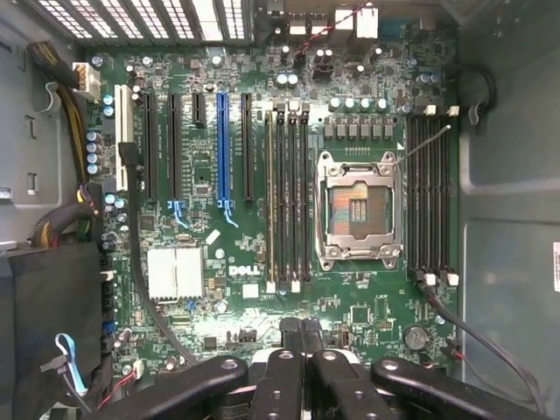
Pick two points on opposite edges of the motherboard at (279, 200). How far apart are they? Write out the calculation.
True size ≈ 30.8 cm
Edges: (104, 205), (456, 196)
Size in the image = sqrt((456 - 104)^2 + (205 - 196)^2) = 352 px
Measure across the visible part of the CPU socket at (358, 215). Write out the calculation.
True size ≈ 8.5 cm
Edges: (358, 162), (358, 259)
Size in the image = 259 - 162 = 97 px
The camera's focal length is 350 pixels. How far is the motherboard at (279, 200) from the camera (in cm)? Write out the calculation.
Distance from the camera = focal length * true size / size in the image = 350 * 30.8 / 352 = 30.6 cm
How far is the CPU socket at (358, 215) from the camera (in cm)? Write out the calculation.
Distance from the camera = focal length * true size / size in the image = 350 * 8.5 / 97 = 30.7 cm
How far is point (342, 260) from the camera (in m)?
0.30
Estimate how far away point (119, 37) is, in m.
0.28
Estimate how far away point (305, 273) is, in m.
0.30
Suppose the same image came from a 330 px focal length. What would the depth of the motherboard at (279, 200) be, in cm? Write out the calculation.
Distance from the camera = focal length * true size / size in the image = 330 * 30.8 / 352 = 28.9 cm
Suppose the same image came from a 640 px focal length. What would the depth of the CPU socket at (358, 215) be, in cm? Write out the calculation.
Distance from the camera = focal length * true size / size in the image = 640 * 8.5 / 97 = 56.1 cm
